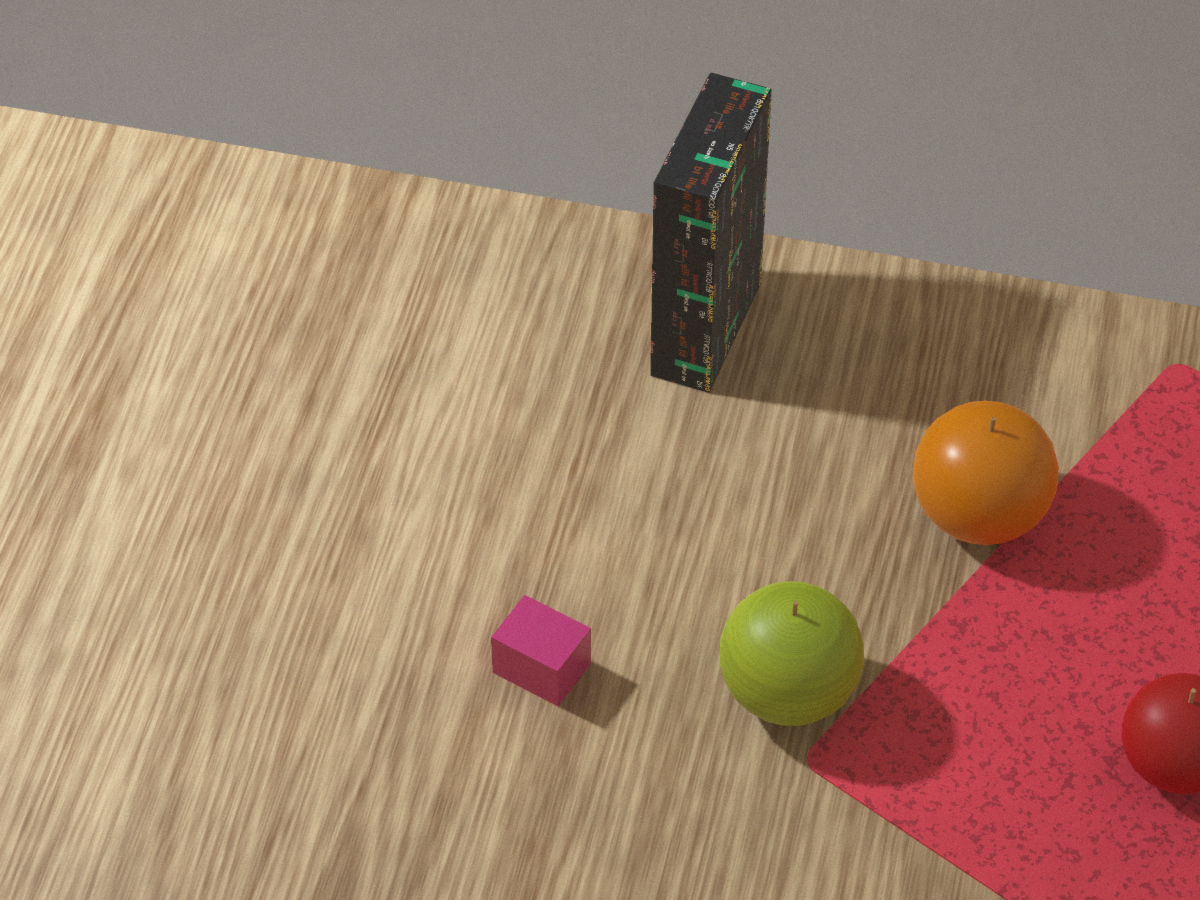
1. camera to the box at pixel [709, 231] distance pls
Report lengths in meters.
1.79 m.
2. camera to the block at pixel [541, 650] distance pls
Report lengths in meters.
1.74 m.
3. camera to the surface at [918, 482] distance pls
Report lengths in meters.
1.80 m.
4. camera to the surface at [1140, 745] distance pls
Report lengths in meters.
1.69 m.
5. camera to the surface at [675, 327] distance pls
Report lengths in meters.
1.86 m.
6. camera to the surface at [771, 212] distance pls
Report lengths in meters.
3.21 m.
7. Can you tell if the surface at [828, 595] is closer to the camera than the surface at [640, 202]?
Yes.
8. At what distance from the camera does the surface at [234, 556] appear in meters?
1.82 m.
